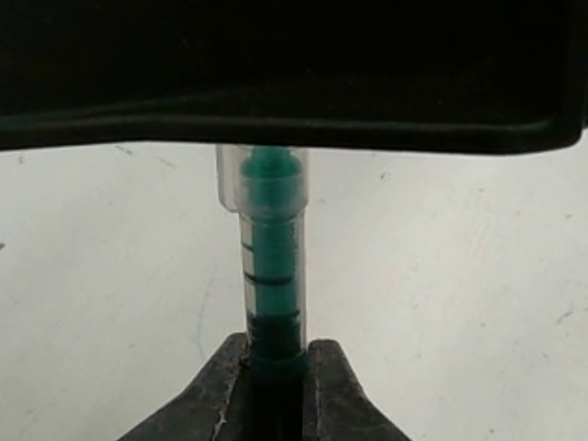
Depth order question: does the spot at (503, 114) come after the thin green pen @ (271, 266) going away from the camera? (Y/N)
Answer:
N.
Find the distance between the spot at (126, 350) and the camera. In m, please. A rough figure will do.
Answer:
0.44 m from the camera.
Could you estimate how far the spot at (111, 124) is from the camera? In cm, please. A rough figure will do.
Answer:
Somewhere near 9 cm.
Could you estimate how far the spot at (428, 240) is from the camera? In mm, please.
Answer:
508 mm from the camera.
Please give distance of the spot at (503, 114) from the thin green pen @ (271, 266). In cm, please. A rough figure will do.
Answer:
Just about 4 cm.
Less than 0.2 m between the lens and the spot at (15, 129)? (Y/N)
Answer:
Y.
